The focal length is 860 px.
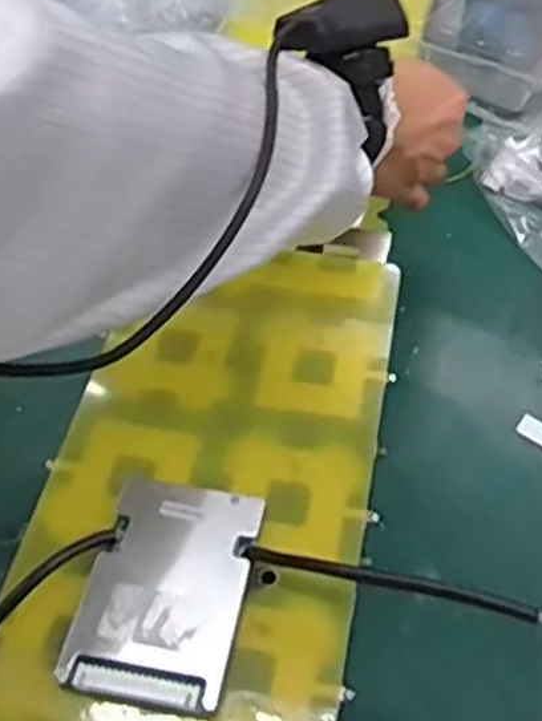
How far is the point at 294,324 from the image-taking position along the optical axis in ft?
1.44

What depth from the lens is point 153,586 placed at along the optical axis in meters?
0.36

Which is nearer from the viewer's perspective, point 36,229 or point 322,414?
point 36,229

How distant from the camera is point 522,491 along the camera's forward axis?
0.54 metres

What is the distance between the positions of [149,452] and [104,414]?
0.03m

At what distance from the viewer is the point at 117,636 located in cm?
35.3

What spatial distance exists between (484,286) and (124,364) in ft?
0.98

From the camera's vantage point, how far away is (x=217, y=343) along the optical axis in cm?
43.5

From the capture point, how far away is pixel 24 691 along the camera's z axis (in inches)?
14.00

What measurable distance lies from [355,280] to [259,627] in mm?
178

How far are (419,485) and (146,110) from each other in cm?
33.9

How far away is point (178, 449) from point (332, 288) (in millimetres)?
114

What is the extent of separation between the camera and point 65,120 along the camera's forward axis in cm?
25.5

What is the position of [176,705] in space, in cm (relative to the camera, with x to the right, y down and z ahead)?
(-3.2, 11.9, 34.1)

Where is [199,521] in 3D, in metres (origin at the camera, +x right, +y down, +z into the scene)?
(-0.027, 0.062, 0.376)

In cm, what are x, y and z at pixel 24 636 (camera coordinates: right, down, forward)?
(-9.2, 10.1, 36.5)

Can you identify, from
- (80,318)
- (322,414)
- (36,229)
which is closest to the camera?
(36,229)

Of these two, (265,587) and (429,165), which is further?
(429,165)

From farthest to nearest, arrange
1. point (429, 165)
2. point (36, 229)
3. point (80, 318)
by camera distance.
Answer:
point (429, 165), point (80, 318), point (36, 229)

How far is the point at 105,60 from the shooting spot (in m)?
0.27

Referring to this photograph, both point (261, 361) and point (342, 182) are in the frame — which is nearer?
point (342, 182)

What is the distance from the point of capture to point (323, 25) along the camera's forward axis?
1.230ft
